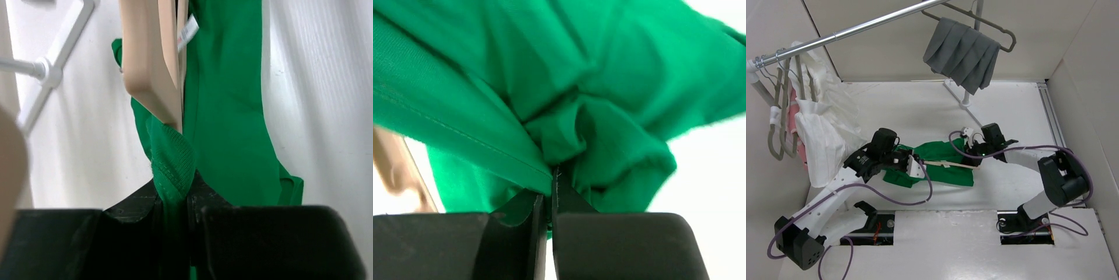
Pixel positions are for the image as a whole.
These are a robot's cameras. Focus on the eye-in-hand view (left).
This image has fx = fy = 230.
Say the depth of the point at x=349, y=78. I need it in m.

0.232 meters.

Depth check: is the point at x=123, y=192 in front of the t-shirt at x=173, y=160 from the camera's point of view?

No.

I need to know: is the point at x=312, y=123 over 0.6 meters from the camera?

No.

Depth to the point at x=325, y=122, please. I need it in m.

0.244 meters.

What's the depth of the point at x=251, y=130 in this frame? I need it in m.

0.252 meters.

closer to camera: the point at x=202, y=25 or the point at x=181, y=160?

The point at x=181, y=160.

